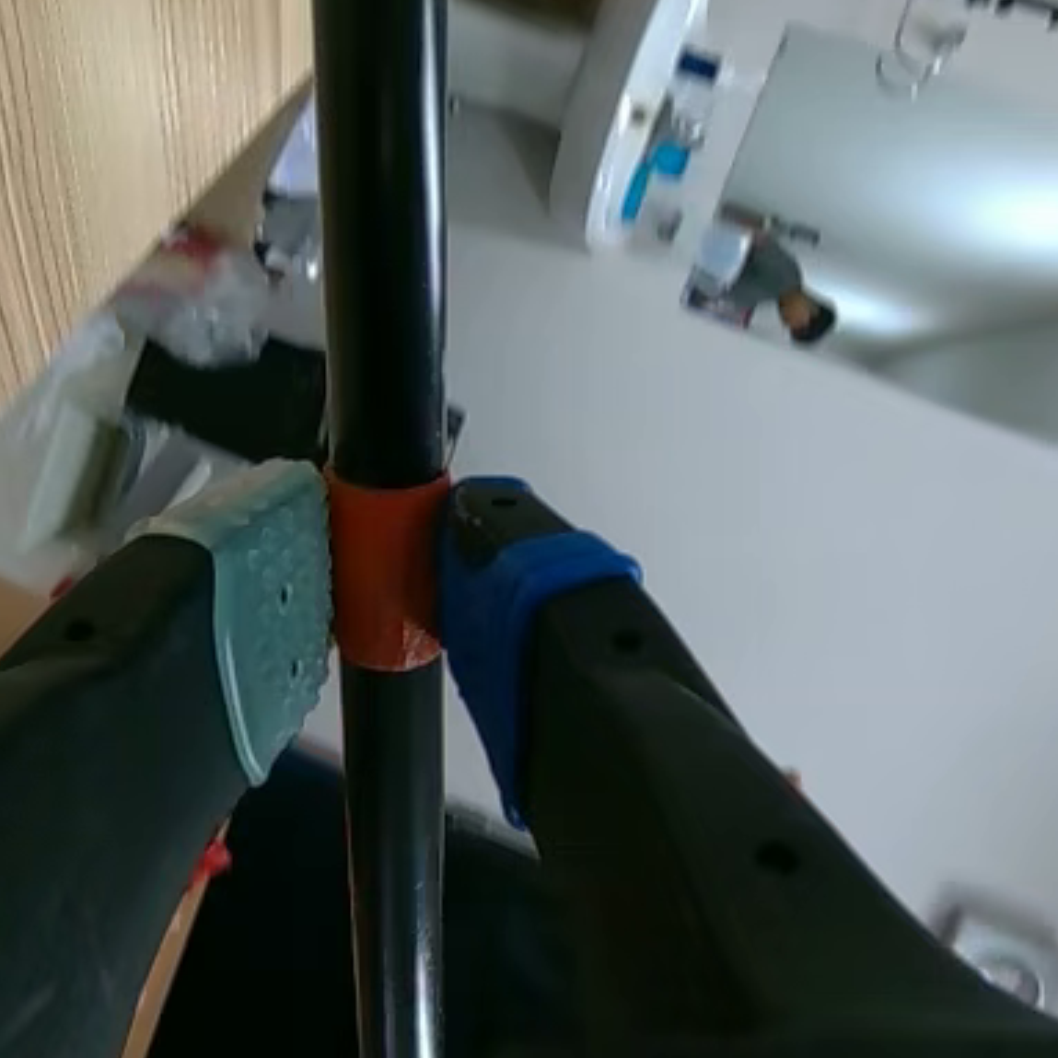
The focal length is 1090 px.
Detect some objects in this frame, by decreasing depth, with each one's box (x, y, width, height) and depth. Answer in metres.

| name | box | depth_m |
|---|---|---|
| black cloth | [127, 337, 199, 127] | 1.966 |
| clear plastic bag | [110, 224, 161, 143] | 1.767 |

